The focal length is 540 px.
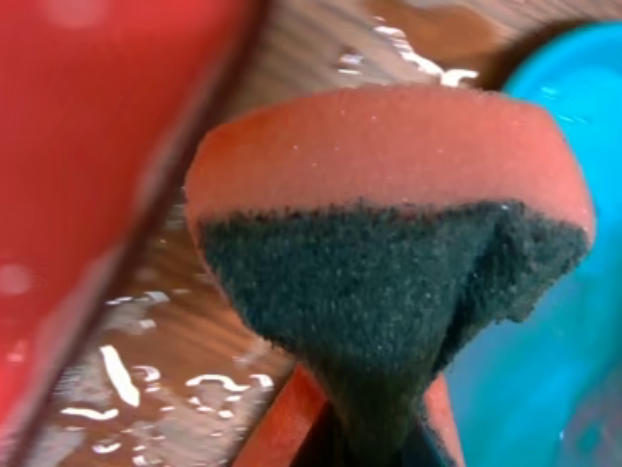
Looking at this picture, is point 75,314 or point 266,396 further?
point 266,396

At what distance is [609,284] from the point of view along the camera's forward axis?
211mm

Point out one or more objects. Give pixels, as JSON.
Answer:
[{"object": "sponge", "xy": [390, 212]}]

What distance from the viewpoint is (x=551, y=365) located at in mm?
220

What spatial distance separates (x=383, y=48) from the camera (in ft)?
0.591

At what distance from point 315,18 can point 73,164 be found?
90mm

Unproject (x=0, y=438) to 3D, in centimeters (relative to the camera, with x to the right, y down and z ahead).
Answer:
(-11.1, 7.4, 20.4)

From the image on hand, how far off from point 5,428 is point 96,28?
5.66 inches

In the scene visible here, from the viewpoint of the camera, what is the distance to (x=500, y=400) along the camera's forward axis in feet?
0.734

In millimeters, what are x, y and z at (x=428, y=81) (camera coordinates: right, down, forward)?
(41, -53, 185)

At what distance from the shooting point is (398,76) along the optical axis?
0.183 metres

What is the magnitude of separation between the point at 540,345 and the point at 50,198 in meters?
0.193

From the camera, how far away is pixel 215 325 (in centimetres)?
20.6

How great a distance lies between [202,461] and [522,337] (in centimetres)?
14.2

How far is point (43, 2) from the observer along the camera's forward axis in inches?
6.42

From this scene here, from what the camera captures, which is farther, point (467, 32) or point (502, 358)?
point (502, 358)

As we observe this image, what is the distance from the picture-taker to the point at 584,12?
7.13 inches

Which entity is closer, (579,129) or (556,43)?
(556,43)
